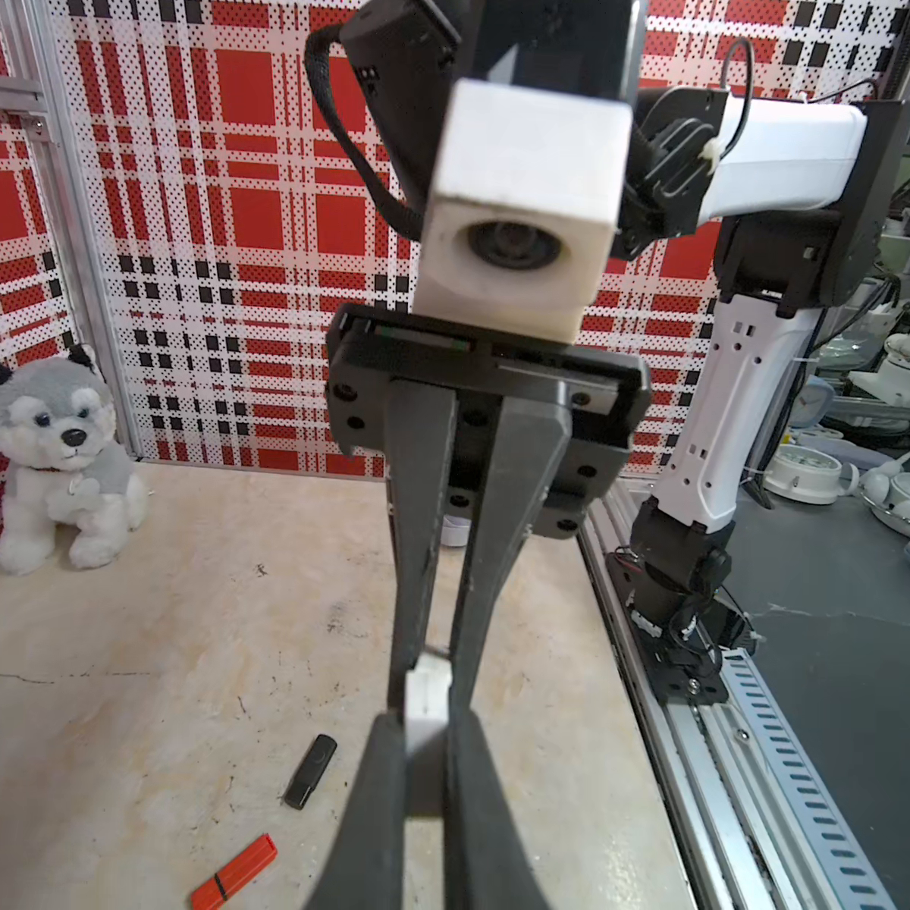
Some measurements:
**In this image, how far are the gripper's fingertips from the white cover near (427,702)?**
~0.7 centimetres

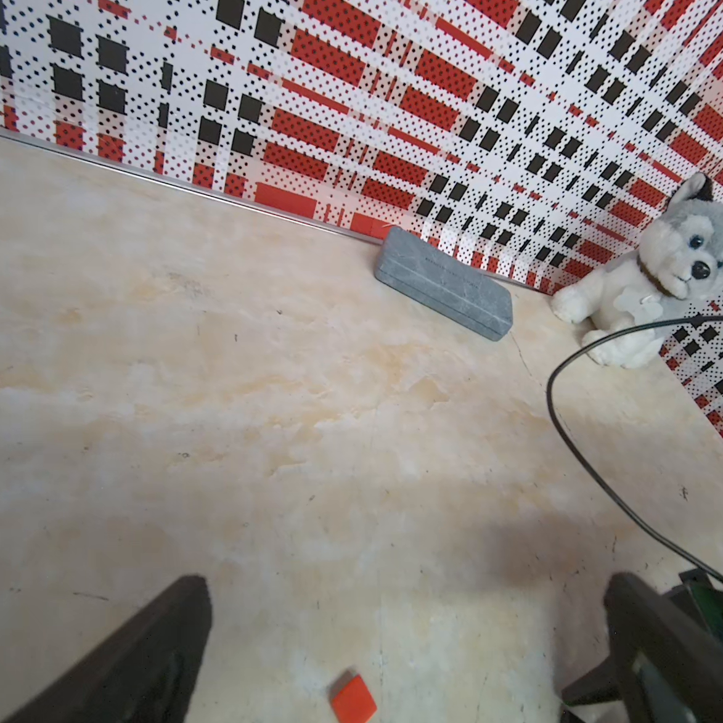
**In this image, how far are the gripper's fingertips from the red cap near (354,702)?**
~15.2 centimetres

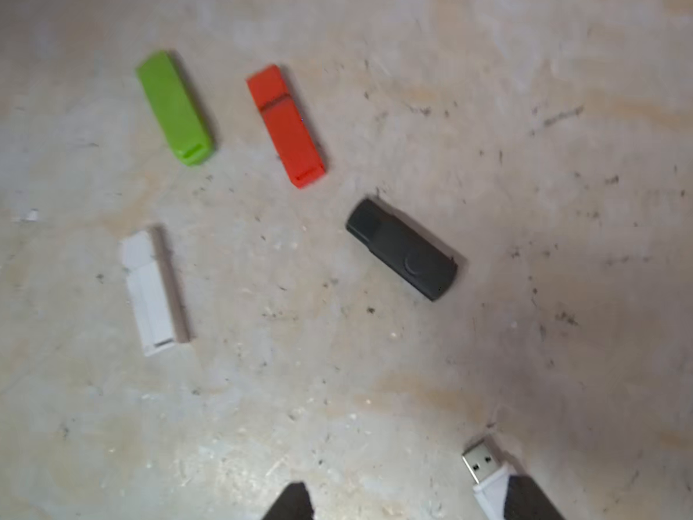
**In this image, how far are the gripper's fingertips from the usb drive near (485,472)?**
~7.7 centimetres

